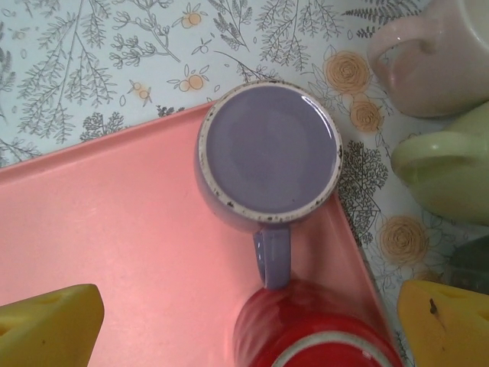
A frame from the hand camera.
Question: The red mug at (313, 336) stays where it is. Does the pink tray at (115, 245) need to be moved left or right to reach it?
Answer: right

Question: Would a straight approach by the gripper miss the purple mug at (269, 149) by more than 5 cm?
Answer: no

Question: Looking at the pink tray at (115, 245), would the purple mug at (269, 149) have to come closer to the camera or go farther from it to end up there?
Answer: farther

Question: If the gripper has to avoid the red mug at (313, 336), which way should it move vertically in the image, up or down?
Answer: up

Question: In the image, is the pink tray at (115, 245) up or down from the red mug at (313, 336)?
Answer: up

